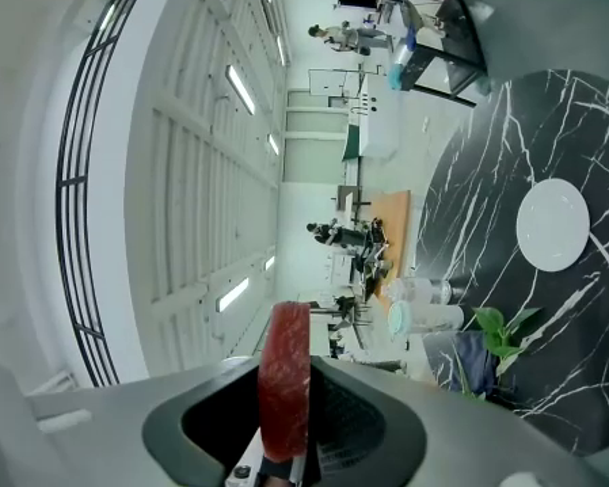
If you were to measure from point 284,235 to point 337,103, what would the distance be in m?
4.837

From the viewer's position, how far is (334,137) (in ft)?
21.108

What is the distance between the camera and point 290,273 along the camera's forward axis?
6.801m

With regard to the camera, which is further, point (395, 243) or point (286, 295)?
point (286, 295)

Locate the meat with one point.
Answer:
(285, 369)

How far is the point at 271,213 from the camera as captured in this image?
6.311 meters

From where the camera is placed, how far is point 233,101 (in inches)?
123.47

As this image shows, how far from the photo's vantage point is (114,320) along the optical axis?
120.2cm

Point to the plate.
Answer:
(551, 223)

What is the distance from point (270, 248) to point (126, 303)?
519.6 cm

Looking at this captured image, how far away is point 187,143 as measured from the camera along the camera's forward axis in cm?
210.1

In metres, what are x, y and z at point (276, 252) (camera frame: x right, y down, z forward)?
(-0.951, 0.312, 6.779)

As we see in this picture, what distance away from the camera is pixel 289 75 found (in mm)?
6034

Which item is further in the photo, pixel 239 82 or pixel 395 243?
pixel 239 82

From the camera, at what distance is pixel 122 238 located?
1121 mm

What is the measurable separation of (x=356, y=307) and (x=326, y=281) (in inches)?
75.38

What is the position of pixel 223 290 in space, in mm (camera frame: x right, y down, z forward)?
(-1417, 820, 3348)

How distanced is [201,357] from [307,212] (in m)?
5.126

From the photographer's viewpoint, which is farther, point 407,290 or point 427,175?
point 427,175
